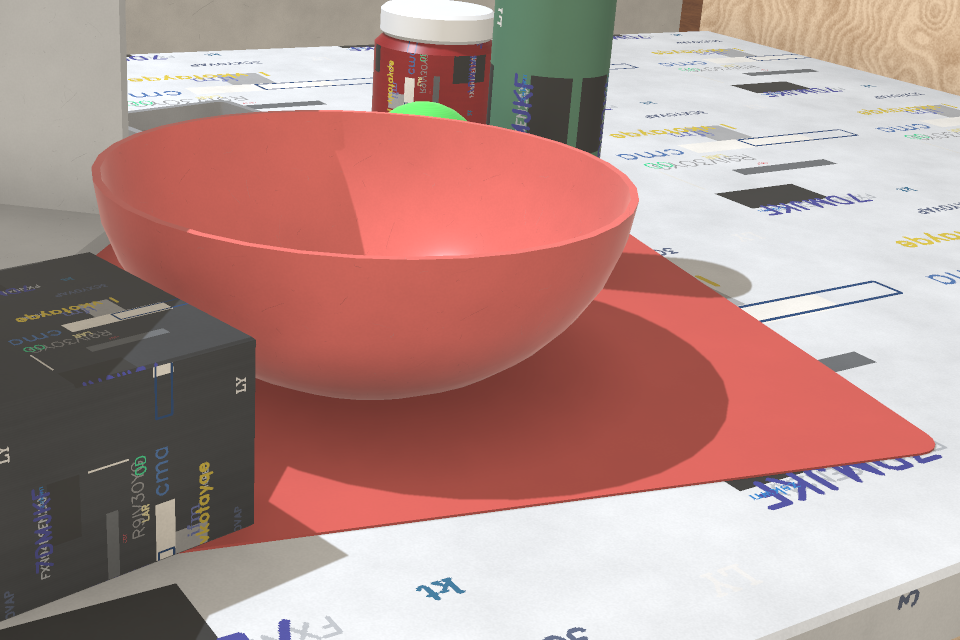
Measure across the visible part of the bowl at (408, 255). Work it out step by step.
True size ≈ 17.0 cm
Opposite edges: (116, 255), (620, 255)
Size in the image = 620 − 116 = 504 px
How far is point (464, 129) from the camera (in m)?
0.575
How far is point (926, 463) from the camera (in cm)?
46.4
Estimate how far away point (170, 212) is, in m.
0.530
